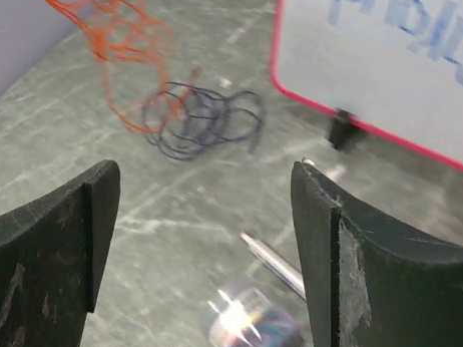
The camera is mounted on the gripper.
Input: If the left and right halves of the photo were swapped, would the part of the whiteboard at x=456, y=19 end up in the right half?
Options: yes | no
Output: no
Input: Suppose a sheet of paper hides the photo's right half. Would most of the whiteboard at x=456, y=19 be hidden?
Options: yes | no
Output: yes
